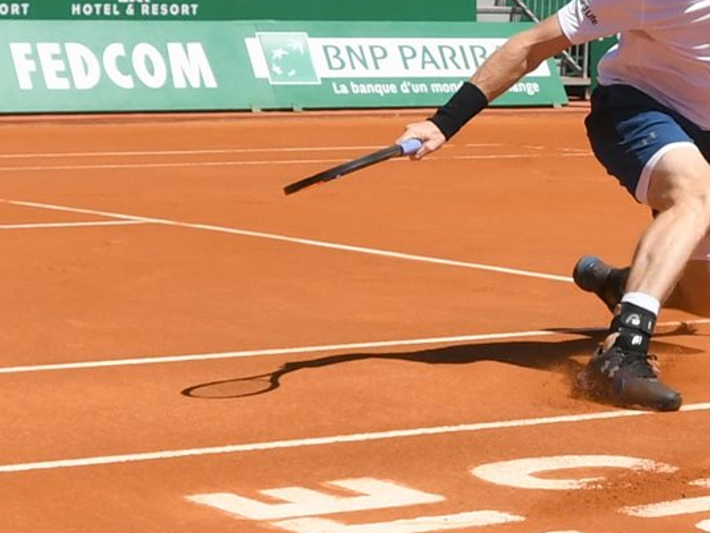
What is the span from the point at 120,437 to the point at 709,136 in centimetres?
271

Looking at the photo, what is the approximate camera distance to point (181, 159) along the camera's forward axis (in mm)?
21086

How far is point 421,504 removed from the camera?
6.47 m

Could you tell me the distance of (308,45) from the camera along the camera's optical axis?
29.2 meters

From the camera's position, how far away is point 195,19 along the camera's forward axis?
28.7 m

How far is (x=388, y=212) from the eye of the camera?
1582cm

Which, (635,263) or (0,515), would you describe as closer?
(0,515)

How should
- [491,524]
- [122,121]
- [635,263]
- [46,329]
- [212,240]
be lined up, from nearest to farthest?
[491,524] → [635,263] → [46,329] → [212,240] → [122,121]

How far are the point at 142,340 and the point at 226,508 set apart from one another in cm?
338

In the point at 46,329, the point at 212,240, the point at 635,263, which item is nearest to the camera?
the point at 635,263

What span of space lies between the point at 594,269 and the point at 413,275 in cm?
290

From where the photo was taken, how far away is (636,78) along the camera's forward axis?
8.77 m

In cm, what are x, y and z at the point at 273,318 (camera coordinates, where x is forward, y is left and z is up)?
(1046, 37, -23)

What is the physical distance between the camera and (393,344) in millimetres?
9583

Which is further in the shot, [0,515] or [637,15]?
[637,15]

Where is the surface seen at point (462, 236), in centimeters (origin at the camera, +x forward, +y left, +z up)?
(1424, -67, 19)

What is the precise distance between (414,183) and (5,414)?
10.6 meters

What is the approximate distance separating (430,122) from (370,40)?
21.7 meters

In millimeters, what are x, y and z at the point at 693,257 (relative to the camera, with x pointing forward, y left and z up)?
(8895, -1324, 37)

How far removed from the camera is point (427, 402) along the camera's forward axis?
8163mm

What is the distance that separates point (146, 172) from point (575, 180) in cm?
364

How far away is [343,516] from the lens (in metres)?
6.33

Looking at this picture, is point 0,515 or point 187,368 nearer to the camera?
point 0,515
